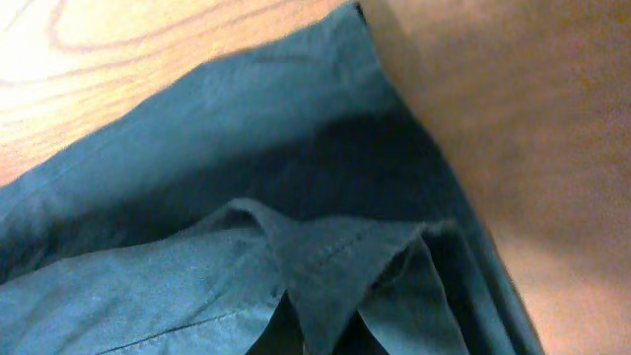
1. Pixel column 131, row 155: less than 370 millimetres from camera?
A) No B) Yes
B
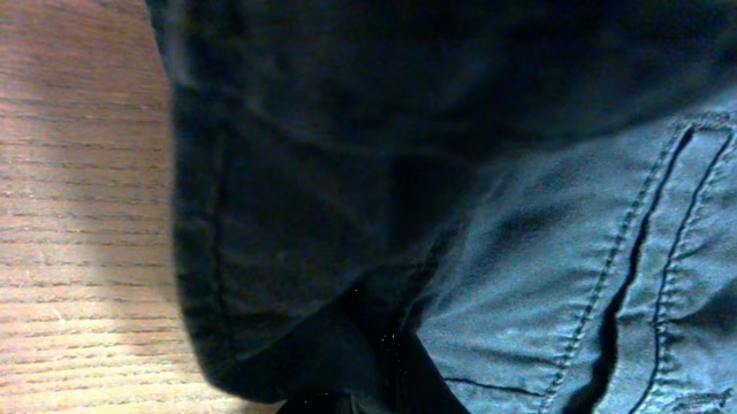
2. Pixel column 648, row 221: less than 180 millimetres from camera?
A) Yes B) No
A
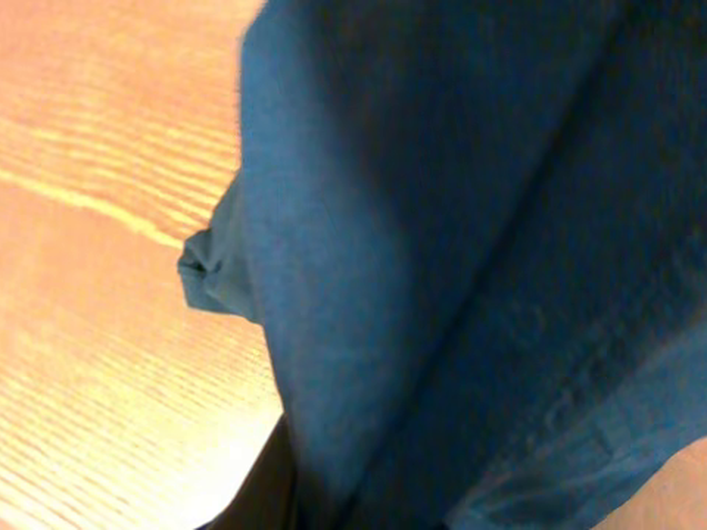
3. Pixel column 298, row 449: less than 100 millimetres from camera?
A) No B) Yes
B
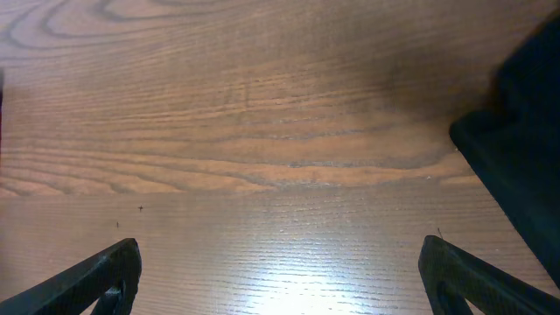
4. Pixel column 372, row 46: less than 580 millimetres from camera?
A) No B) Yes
B
